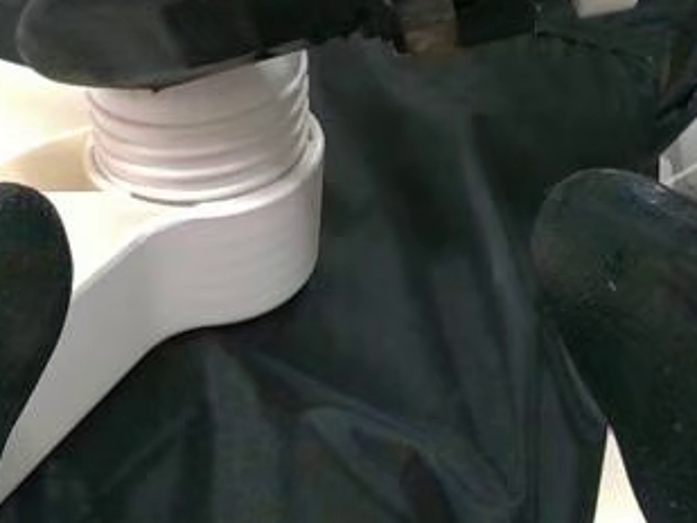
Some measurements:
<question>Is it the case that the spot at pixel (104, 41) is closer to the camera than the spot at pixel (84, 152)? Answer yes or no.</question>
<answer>Yes</answer>
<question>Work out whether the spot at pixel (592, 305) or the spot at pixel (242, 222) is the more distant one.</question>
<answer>The spot at pixel (242, 222), I'd say.</answer>
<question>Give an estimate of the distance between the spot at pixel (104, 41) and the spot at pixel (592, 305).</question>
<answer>About 3.7 inches, straight-line.</answer>
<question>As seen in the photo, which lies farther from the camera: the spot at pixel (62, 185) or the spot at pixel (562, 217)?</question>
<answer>Probably the spot at pixel (62, 185).</answer>
